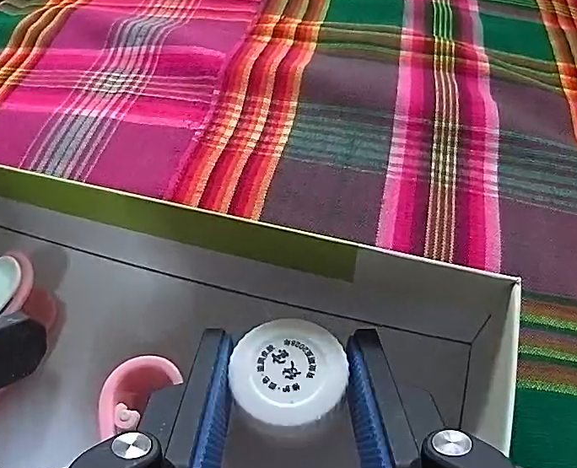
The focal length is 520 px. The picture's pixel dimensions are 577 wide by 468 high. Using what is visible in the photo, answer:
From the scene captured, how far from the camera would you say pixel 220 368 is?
107 millimetres

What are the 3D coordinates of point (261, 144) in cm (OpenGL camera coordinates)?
(-0.9, 3.1, -18.1)

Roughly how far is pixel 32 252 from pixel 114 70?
97mm

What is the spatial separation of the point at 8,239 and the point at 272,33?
141 mm

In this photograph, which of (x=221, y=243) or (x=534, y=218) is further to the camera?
(x=534, y=218)

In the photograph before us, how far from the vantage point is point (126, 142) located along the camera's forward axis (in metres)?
0.183

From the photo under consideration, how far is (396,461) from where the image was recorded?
0.247 ft

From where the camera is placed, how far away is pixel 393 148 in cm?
17.9

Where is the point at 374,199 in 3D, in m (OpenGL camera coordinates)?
(0.028, 0.011, -0.166)

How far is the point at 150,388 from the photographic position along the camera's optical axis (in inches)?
4.58

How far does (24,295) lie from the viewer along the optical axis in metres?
0.127

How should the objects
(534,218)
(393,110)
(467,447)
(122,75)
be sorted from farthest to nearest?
(122,75) > (393,110) > (534,218) > (467,447)

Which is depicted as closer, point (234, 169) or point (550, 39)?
point (234, 169)

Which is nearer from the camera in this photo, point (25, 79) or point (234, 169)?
point (234, 169)

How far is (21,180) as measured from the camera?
0.432ft

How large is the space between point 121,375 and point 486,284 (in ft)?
0.281

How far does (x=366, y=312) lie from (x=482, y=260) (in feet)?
0.145

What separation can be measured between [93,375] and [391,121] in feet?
0.436

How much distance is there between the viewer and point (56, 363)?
13.4 cm

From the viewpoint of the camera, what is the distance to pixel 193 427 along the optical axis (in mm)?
85

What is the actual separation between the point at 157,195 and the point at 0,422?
0.290ft

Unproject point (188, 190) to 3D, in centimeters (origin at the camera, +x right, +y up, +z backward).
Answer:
(-3.3, 1.4, -16.9)

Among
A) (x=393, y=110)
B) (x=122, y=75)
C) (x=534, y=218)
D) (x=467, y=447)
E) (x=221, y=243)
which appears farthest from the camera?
(x=122, y=75)
